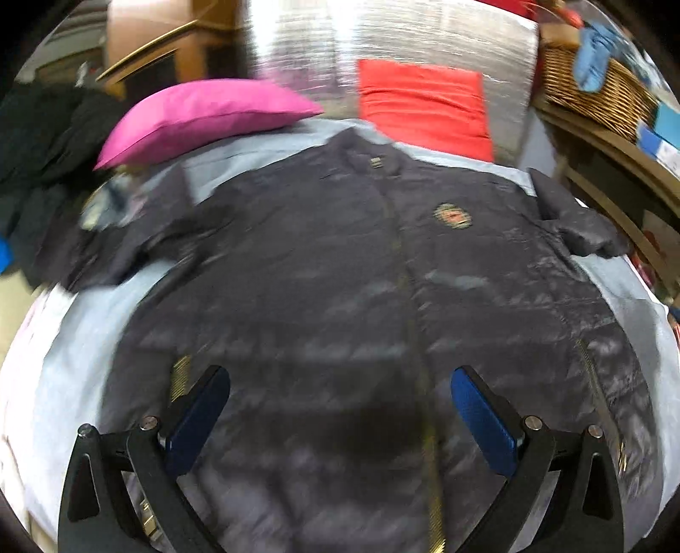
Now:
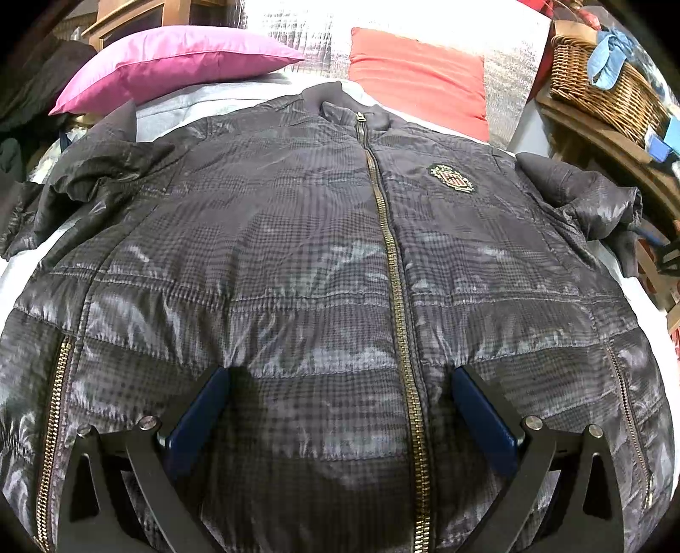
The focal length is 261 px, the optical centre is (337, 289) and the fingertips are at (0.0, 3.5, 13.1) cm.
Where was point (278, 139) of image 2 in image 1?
[311, 193]
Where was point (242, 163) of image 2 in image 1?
[289, 219]
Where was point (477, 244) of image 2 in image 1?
[467, 274]
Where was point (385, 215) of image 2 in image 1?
[399, 260]
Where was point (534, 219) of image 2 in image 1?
[524, 236]
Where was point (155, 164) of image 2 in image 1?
[219, 223]
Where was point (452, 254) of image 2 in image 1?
[448, 285]
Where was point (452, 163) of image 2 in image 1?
[455, 198]
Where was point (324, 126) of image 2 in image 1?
[348, 178]
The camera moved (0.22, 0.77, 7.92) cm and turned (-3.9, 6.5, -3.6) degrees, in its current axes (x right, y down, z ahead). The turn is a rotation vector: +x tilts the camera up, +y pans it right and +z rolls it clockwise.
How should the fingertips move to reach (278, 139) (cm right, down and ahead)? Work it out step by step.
Match in image 1: (311, 193)
Lens distortion: too large to triangulate
Depth ≈ 23.7 cm
Right of the camera ≈ -6.2 cm
Down from the camera ≈ -15.8 cm
From the fingertips = (right, down, depth) - fingertips = (-6.2, -15.8, 23.7) - (0.0, 3.5, 13.1) = (-6.2, -19.3, 10.6) cm
Is that point where the fingertips would close? no
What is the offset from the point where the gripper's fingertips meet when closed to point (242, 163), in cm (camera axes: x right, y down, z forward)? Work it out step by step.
Match in image 1: (289, 219)
Lens distortion: too large to triangulate
Depth ≈ 19.7 cm
Right of the camera ≈ -8.3 cm
Down from the camera ≈ -11.0 cm
From the fingertips = (right, down, depth) - fingertips = (-8.3, -11.0, 19.7) - (0.0, 3.5, 13.1) = (-8.3, -14.5, 6.6) cm
Is that point where the fingertips would close? no
